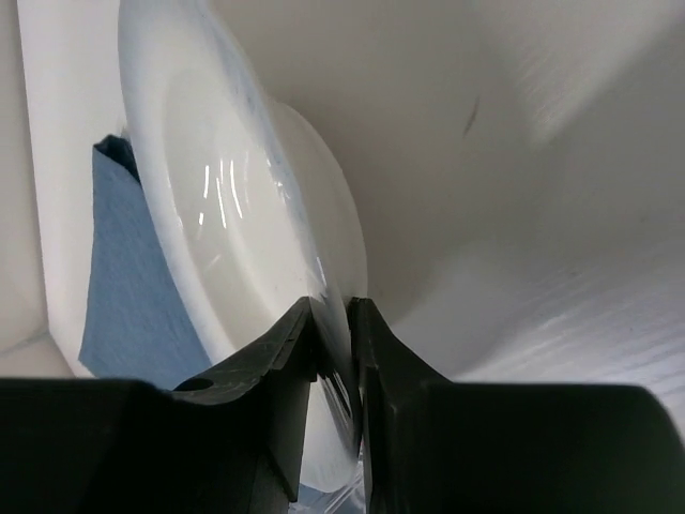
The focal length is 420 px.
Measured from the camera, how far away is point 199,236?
238mm

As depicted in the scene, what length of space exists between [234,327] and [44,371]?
897mm

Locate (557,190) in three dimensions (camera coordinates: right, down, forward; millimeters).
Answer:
(62, -19, 127)

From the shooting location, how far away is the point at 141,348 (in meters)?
0.46

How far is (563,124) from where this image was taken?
12.0cm

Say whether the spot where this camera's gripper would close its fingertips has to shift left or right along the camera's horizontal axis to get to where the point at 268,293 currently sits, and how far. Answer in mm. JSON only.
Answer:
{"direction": "left", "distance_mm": 40}

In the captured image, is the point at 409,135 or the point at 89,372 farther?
the point at 89,372

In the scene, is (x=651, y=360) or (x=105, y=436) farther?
(x=651, y=360)

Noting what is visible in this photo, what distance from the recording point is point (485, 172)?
140 mm

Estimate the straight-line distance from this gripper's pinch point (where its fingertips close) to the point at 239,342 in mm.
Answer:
109

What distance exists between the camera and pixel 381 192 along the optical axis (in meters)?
0.17

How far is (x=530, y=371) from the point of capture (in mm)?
154

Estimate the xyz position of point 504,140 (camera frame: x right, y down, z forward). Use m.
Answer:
(0.048, -0.036, 0.133)

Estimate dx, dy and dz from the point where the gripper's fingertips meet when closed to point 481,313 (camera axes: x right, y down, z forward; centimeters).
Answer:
(5.5, 0.4, 1.1)

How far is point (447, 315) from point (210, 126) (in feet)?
0.45

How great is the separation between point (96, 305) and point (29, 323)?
471 mm

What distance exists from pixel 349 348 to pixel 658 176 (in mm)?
95

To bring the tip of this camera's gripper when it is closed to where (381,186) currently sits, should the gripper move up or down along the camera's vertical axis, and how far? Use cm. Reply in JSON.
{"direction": "up", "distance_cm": 4.6}

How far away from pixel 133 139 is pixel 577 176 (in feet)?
0.69

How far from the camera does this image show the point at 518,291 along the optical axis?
14.7 cm

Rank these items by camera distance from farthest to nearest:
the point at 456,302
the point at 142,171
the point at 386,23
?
the point at 142,171, the point at 456,302, the point at 386,23

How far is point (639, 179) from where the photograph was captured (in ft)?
0.37

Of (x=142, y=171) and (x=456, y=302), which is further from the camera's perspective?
(x=142, y=171)

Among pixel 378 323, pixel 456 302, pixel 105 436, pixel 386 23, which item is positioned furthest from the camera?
pixel 456 302

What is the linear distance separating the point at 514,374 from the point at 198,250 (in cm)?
17.7

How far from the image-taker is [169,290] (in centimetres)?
35.0

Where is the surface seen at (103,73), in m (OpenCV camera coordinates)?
(-0.182, -0.132, 0.304)
